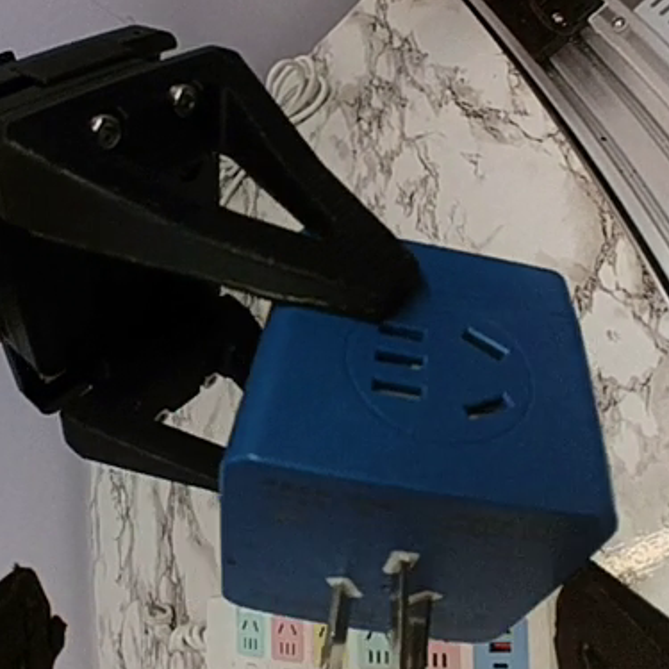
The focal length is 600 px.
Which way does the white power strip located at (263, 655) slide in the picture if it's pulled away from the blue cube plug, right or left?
left
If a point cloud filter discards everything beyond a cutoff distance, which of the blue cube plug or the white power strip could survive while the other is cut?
the blue cube plug
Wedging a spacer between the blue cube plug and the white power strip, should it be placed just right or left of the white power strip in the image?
right
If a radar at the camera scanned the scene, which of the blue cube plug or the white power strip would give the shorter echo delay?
the blue cube plug
